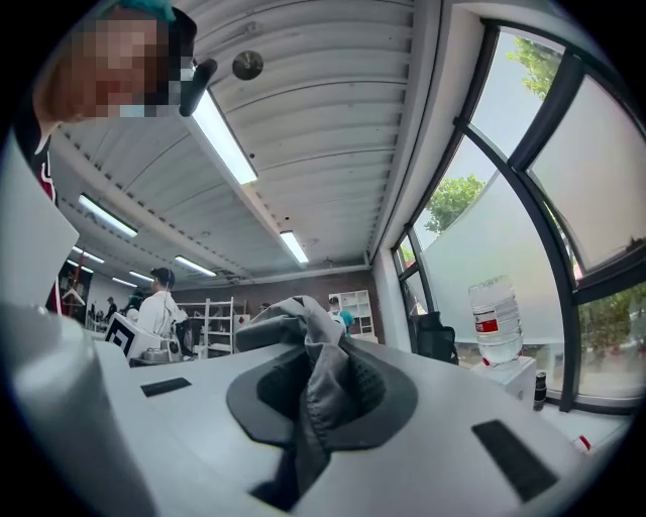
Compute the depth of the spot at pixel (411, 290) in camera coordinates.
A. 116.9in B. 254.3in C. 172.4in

A

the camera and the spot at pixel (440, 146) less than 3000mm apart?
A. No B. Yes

B

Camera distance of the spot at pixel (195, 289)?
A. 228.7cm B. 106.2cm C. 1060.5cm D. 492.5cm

D

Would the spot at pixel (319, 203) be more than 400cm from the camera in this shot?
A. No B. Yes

A

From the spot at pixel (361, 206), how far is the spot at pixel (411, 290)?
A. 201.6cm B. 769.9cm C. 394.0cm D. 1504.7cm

A

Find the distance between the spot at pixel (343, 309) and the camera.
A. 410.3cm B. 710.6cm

A

